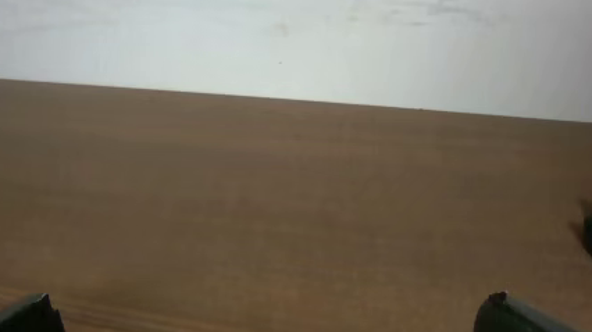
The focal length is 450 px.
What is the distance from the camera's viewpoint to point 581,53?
0.571 metres

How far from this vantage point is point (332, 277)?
0.341m

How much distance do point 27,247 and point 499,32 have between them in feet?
1.849

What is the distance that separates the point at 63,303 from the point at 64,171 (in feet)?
0.599

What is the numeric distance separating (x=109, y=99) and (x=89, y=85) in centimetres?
6.4

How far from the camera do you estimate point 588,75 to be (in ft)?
1.916

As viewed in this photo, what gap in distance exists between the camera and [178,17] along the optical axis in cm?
58.4

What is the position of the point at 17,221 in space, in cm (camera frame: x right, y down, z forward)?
(-24.0, 4.8, 37.3)

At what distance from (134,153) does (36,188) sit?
4.06 inches

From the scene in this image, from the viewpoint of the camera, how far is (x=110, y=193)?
0.415 meters

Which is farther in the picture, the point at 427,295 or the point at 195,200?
the point at 195,200

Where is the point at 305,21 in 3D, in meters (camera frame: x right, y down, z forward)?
(0.011, -0.186, 0.577)

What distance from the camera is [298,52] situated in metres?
0.597

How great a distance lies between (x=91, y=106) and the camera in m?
0.576

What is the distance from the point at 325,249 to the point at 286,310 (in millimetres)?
71

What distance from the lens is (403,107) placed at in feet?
2.037

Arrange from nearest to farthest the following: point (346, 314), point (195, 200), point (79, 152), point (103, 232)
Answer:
point (346, 314)
point (103, 232)
point (195, 200)
point (79, 152)

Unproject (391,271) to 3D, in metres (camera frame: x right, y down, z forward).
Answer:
(0.072, 0.080, 0.352)

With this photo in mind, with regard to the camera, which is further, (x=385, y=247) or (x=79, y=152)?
(x=79, y=152)

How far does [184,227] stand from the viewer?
1.245 feet

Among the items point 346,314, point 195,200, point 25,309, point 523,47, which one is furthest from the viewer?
point 523,47

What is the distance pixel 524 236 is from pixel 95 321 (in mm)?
346

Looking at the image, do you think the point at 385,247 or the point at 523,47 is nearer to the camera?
the point at 385,247
